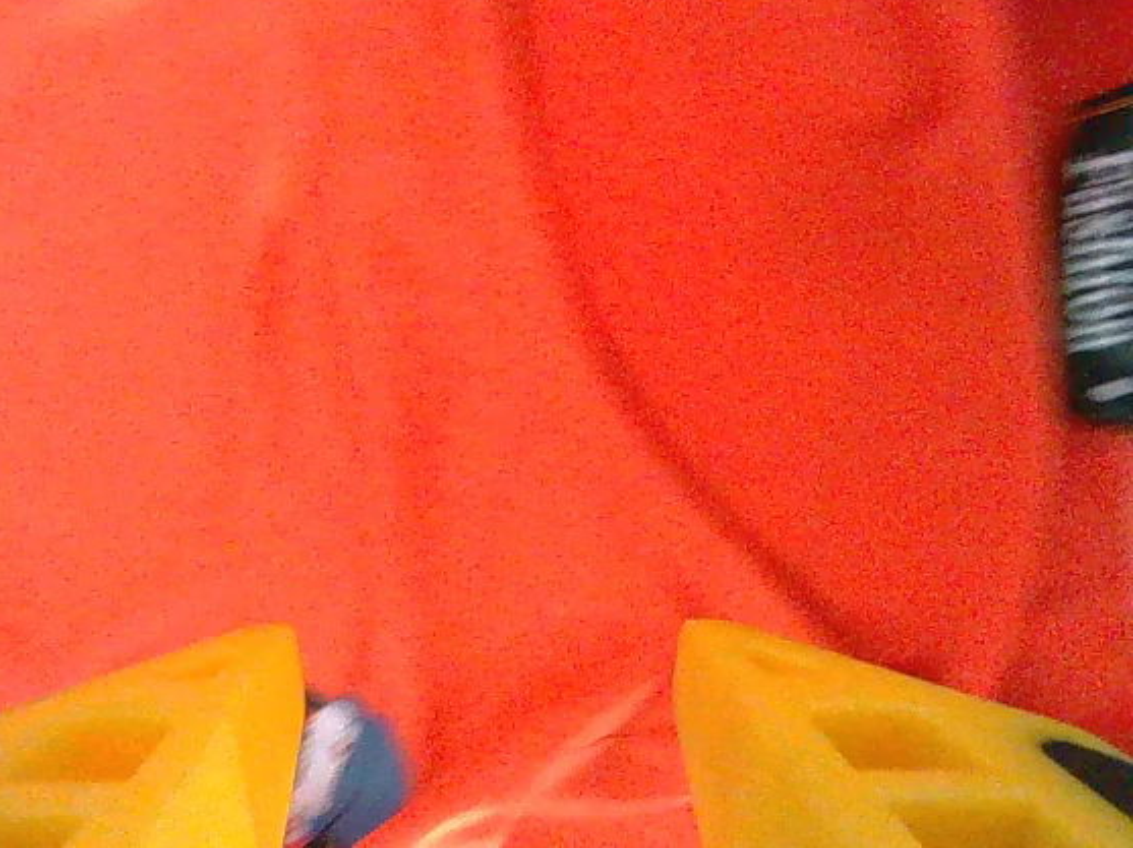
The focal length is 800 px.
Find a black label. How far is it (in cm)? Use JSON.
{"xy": [1103, 279], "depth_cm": 11.1}
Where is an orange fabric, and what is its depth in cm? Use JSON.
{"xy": [442, 279], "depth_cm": 14.9}
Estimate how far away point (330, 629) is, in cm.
18.3
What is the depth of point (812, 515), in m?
0.138
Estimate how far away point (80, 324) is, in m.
0.184
